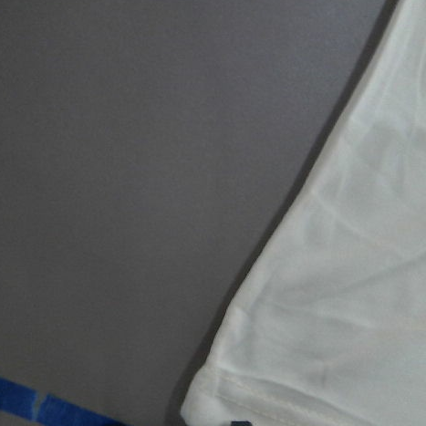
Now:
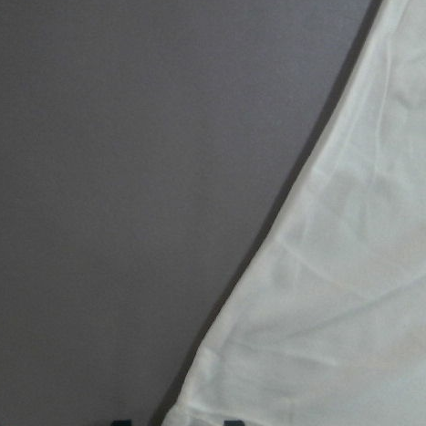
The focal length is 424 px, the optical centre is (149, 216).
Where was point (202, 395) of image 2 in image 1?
[231, 356]
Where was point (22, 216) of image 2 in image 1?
[44, 167]
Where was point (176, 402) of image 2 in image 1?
[205, 363]
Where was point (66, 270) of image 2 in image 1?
[90, 224]
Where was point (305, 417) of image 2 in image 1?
[338, 380]
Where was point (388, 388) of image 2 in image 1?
[425, 351]
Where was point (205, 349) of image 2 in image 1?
[235, 308]
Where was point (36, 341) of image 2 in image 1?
[60, 298]
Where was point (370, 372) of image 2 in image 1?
[407, 335]
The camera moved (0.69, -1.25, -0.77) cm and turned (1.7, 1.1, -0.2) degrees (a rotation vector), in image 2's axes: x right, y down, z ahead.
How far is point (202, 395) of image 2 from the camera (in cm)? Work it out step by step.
Same point in image 1: (231, 356)
Lens distortion: small
With the camera's turn undone = (231, 356) rotated by (-1.7, -1.1, 0.2) degrees = (223, 370)
Disparity in y = 370 − 395 = -25 px
Pixels from centre = 370 − 216 = 154 px
Depth = (focal length × move down − pixels from centre × move ahead) / disparity = (424 × (-1.25) − 154 × (-0.77)) / (-25) = (-530 − (-118.58)) / (-25) = -411.42 / (-25) = 16.5 cm
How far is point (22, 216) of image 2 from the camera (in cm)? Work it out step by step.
Same point in image 1: (44, 167)
Lens distortion: small
With the camera's turn undone = (44, 167) rotated by (-1.7, -1.1, 0.2) degrees = (36, 179)
Disparity in y = 179 − 216 = -37 px
Pixels from centre = 179 − 216 = -37 px
Depth = (focal length × move down − pixels from centre × move ahead) / disparity = (424 × (-1.25) − (-37) × (-0.77)) / (-37) = (-530 − 28.49) / (-37) = -558.49 / (-37) = 15.1 cm
